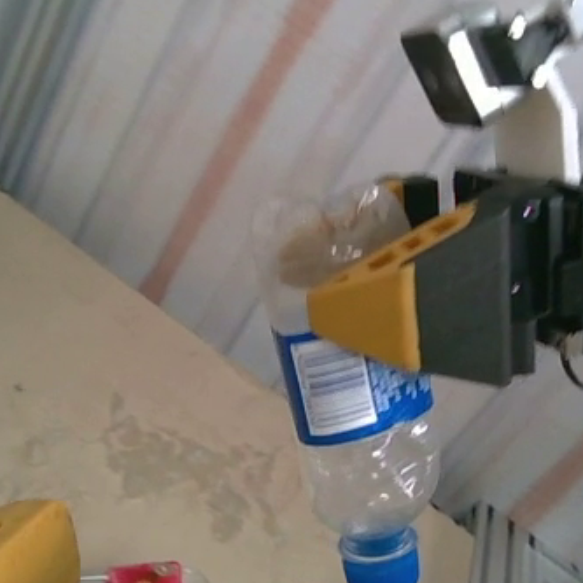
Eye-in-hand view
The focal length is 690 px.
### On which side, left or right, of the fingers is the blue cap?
right

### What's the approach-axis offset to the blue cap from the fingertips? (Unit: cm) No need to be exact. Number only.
12

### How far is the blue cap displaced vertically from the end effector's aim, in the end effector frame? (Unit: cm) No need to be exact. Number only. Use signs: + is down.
15

